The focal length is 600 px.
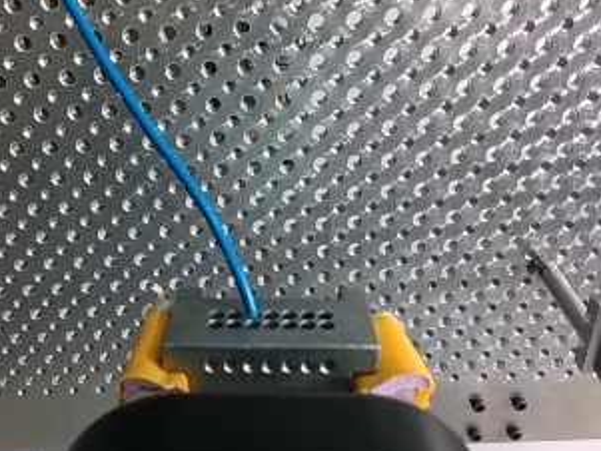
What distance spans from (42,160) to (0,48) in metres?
0.066

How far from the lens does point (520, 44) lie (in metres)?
0.332

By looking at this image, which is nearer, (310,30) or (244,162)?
(310,30)

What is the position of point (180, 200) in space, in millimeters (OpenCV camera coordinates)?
(-75, -16, 370)

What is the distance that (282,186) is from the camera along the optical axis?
367 millimetres

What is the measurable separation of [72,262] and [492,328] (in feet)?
0.940

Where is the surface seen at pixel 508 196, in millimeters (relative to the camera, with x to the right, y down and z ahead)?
(125, -17, 374)

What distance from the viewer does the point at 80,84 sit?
1.101 feet

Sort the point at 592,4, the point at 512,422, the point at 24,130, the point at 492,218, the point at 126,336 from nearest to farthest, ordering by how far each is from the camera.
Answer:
1. the point at 592,4
2. the point at 24,130
3. the point at 492,218
4. the point at 126,336
5. the point at 512,422

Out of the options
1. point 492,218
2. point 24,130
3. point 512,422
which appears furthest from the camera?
point 512,422

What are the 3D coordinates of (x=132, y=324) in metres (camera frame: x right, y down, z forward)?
(-0.118, 0.069, 0.414)

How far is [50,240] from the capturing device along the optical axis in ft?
1.252

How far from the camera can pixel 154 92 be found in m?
0.339

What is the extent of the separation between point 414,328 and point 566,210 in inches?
4.81

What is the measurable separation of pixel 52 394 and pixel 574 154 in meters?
0.393

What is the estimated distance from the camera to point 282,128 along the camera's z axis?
0.350 m

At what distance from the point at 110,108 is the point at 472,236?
0.768ft

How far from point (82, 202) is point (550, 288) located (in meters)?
0.292

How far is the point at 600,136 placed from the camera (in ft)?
1.171

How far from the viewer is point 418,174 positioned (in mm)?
365

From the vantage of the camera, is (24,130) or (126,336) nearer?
(24,130)

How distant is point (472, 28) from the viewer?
0.327m
